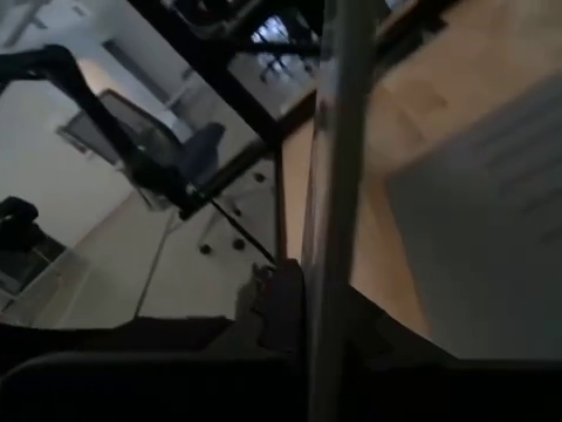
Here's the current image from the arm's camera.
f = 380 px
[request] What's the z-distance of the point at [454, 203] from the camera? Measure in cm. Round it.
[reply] 34 centimetres
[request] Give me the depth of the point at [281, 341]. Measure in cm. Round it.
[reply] 6 centimetres
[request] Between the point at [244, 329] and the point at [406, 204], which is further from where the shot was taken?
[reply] the point at [406, 204]
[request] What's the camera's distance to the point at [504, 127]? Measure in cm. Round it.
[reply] 36 centimetres
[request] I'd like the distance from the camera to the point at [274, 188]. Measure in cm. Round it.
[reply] 62 centimetres
